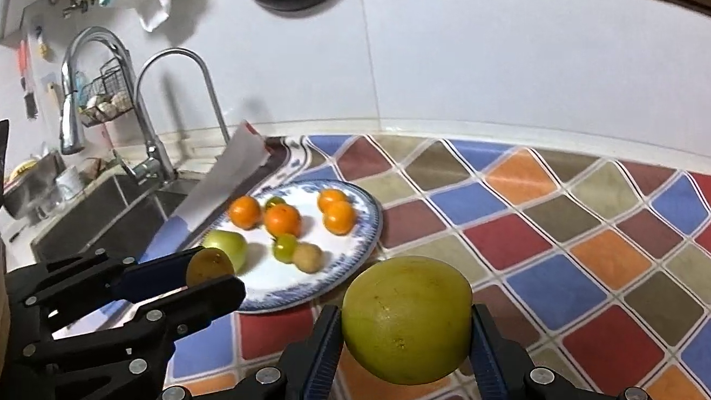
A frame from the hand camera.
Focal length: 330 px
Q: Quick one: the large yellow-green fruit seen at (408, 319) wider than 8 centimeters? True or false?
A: false
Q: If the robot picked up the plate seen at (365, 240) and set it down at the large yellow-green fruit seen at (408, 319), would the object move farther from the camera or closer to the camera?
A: closer
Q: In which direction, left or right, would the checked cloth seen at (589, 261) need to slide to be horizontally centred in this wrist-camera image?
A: left
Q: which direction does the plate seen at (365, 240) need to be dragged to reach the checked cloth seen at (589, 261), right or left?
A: right
